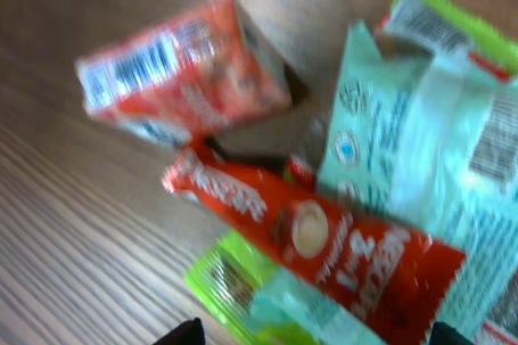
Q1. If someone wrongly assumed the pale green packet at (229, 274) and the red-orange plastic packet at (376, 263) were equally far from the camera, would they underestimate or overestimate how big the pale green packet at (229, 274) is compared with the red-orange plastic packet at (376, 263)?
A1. underestimate

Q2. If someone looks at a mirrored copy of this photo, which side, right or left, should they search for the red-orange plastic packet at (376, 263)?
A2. left

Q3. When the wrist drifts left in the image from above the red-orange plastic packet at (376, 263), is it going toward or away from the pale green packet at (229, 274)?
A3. toward

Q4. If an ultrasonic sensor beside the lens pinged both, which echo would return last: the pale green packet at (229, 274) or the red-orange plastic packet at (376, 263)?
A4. the pale green packet

